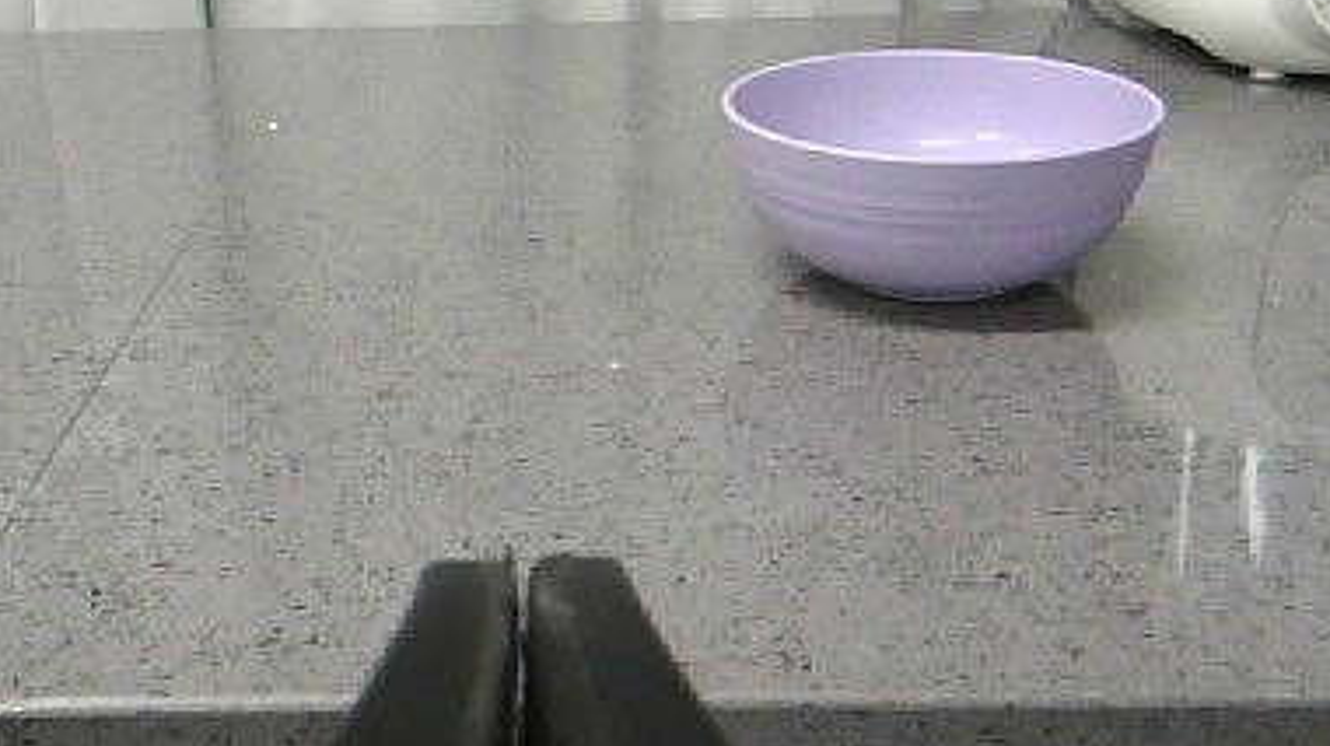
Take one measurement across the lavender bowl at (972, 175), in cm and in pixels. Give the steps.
True size ≈ 11.4 cm
Endpoints: (747, 175), (1142, 175)
Apparent size = 1142 − 747 = 395 px
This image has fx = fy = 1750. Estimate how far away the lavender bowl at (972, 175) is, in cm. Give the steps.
Depth = focal length × true size / apparent size = 1750 × 11.4 / 395 = 50.5 cm
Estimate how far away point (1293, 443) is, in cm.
45.2
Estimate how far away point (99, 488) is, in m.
0.447
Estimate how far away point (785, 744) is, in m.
0.356
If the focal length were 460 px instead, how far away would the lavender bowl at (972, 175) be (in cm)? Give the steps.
Depth = focal length × true size / apparent size = 460 × 11.4 / 395 = 13.3 cm
